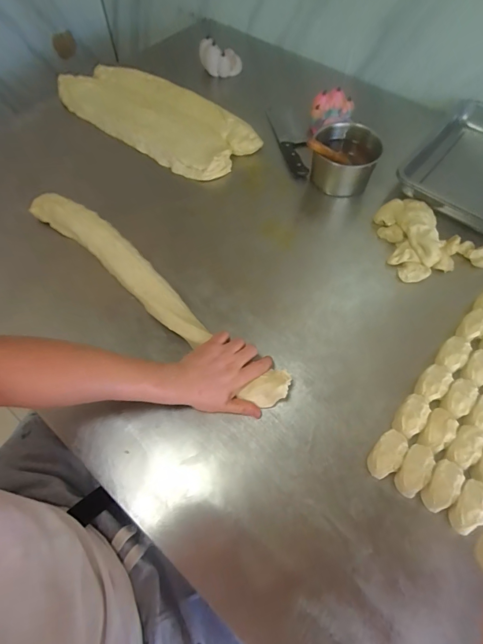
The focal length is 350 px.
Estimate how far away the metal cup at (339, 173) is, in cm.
84.1
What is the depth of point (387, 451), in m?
0.505
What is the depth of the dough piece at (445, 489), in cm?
49.8
